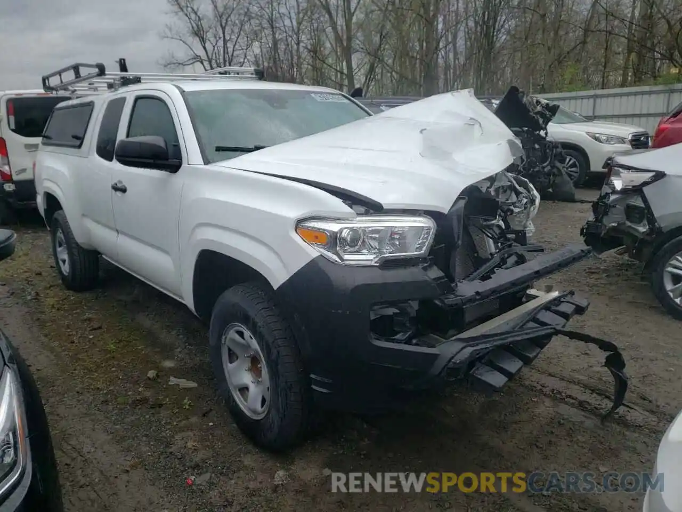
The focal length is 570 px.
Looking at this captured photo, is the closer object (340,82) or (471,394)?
(471,394)

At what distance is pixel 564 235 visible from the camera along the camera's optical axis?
7.45 m

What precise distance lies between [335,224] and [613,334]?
2993 mm

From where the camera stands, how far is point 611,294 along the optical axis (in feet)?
17.5

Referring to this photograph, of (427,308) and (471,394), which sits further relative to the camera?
(471,394)

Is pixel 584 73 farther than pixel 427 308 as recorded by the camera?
Yes

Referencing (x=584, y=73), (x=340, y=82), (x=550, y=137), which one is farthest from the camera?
(x=340, y=82)

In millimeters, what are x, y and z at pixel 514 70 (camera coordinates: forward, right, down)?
(27109, 8297, -8858)

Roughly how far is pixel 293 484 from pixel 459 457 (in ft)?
2.90

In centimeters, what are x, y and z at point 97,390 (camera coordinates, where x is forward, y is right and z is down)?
(380, -163, 90)

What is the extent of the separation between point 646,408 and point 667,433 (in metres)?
1.60

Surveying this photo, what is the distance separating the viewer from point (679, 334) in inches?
173

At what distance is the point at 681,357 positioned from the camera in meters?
4.03

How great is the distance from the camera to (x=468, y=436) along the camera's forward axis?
319 cm

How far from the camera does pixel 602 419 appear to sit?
10.8 feet

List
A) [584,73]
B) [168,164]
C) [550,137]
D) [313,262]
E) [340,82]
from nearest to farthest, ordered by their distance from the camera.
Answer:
[313,262], [168,164], [550,137], [584,73], [340,82]

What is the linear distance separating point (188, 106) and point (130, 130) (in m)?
0.91

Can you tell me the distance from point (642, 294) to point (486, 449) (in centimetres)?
306

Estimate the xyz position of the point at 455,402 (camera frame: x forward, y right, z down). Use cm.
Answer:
(353, 71, 91)

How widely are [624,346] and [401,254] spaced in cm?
264

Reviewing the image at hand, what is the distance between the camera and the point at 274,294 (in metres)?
2.79

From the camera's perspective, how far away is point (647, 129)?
15.4 meters

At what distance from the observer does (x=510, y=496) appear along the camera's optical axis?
2727mm
